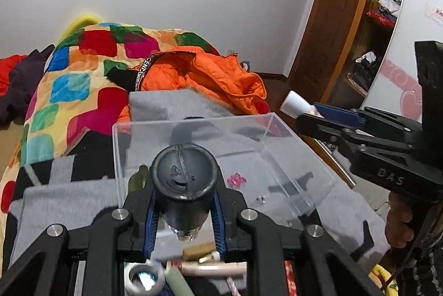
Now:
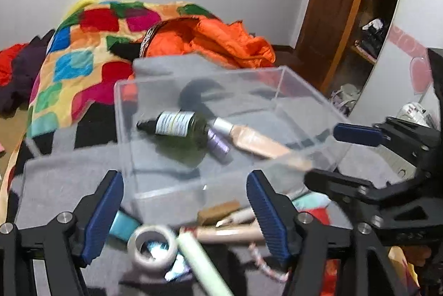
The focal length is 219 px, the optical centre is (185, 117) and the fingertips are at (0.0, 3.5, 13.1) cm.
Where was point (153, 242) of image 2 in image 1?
[143, 273]
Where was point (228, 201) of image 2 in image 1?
[211, 240]
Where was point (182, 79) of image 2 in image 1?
[175, 118]
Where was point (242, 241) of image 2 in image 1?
[221, 275]
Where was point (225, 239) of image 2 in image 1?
[207, 273]
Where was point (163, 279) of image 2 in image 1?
out of view
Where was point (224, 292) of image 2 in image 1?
out of view
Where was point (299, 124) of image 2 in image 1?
[283, 167]
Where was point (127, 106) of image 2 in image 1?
[121, 139]
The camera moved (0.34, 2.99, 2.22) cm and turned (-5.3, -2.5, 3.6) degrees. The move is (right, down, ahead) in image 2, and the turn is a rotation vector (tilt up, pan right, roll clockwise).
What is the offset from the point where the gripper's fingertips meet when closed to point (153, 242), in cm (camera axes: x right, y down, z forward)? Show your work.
Match in image 1: (143, 273)
Lens distortion: too large to triangulate
Estimated depth ≈ 16.5 cm
Right of the camera ≈ -2.8 cm
Down from the camera ≈ 10.8 cm
Offset = (right, down, depth) − fingertips = (-2.8, 10.8, 16.5) − (0.0, 3.5, 13.1) = (-2.8, 7.3, 3.4) cm
Between the fingers? no
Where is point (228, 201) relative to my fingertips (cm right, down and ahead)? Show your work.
Match in image 1: (211, 240)
Lens distortion: too large to triangulate
Estimated depth ≈ 18.9 cm
Right of the camera ≈ 4.0 cm
Down from the camera ≈ 7.8 cm
Offset = (right, down, depth) − fingertips = (4.0, 7.8, 18.9) − (0.0, 3.5, 13.1) = (4.0, 4.3, 5.8) cm
Between the fingers? no
